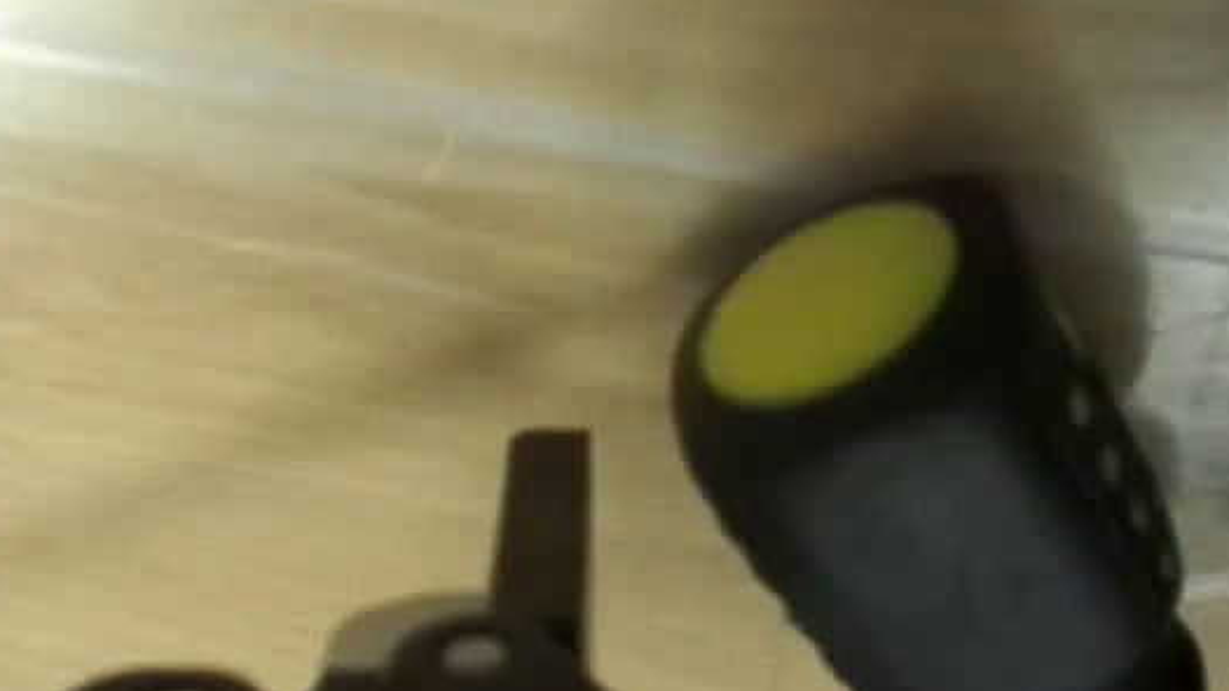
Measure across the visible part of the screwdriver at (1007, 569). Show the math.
Actual size ≈ 3.3 cm
Opposite edges: (833, 670), (1158, 483)
Size in pixels = √((1158 - 833)² + (670 - 483)²) = 375 px
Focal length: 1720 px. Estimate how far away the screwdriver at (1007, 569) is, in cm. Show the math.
Distance from the camera = focal length · actual size / size in pixels = 1720 · 3.3 / 375 = 15.1 cm
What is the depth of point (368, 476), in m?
0.189
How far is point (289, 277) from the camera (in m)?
0.170
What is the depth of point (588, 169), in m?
0.157
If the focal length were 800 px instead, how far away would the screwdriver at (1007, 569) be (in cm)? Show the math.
Distance from the camera = focal length · actual size / size in pixels = 800 · 3.3 / 375 = 7.0 cm
